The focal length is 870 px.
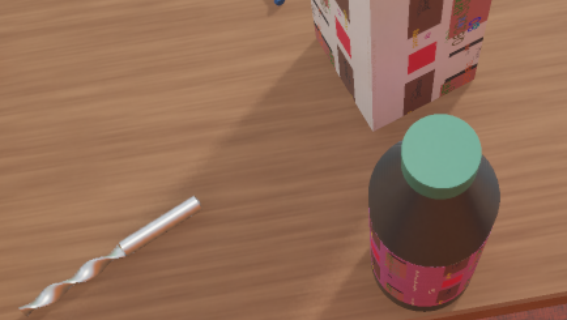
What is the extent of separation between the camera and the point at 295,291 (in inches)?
18.92

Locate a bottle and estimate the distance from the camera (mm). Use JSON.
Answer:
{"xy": [430, 213], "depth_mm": 343}

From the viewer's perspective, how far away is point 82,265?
49.2cm

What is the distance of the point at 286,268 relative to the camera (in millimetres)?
486

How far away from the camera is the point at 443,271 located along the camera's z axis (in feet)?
1.259

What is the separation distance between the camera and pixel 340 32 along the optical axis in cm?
46.0

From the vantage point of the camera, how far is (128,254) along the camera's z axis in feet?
1.614
